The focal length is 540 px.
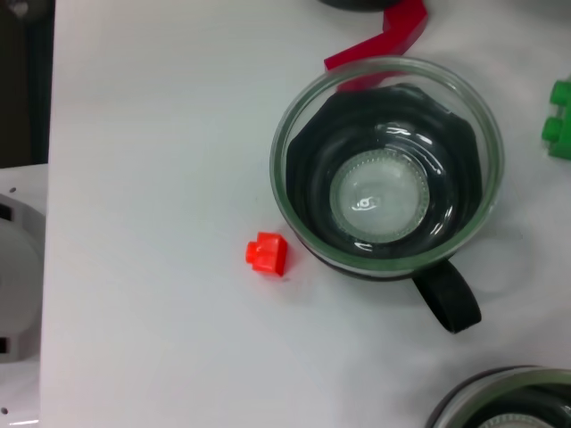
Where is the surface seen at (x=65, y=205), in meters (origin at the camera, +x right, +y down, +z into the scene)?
(-0.103, -0.005, 0.249)

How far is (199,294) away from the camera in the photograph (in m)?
0.230

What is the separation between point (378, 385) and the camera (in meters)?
0.211

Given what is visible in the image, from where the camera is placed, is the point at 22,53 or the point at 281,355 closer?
the point at 281,355

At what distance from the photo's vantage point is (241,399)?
21.7cm

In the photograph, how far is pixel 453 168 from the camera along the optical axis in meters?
0.205

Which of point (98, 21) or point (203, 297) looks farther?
point (98, 21)

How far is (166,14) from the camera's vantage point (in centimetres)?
26.5

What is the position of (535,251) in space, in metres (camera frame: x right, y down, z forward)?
(0.096, 0.013, 0.214)

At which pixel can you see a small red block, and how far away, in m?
(266,254), 0.217 m

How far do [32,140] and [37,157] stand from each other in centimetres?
3.4

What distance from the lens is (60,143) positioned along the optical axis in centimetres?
25.7

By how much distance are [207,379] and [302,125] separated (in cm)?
11.0

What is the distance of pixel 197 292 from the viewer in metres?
0.230

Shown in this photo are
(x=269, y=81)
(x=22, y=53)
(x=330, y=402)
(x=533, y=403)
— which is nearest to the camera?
(x=533, y=403)

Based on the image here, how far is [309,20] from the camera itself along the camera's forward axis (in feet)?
0.828

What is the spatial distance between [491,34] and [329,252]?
0.128 m

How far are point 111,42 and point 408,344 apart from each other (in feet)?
0.648
